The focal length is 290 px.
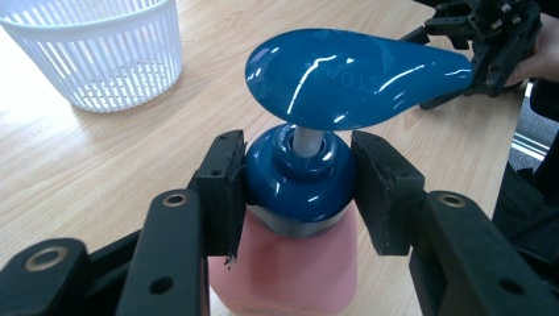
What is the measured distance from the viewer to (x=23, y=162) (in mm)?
249

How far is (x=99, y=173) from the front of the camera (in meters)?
0.25

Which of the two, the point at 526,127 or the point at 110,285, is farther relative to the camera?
the point at 526,127

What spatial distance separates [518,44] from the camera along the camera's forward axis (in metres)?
0.27

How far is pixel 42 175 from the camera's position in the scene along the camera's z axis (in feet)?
0.80

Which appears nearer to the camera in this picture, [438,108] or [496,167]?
[496,167]

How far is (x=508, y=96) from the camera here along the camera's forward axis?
0.35 m

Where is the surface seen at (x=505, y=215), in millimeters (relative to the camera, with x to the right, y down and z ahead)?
(233, 59, 293)

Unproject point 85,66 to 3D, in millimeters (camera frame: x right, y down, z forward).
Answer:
(-163, -77, 238)

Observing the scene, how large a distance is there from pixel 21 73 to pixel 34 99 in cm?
5.1

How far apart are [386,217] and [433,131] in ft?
0.88

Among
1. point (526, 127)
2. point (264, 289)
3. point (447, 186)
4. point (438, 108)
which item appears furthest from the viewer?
point (526, 127)

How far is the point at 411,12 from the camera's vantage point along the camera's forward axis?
17.81 inches

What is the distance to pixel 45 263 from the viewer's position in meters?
0.05

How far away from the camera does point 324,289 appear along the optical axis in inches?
3.89

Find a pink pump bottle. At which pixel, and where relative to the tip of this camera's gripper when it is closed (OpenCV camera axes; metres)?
(290, 270), offset (-0.006, 0.036, -0.015)

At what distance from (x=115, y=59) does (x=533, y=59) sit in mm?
395

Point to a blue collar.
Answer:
[299, 181]

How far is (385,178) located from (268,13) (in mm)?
407
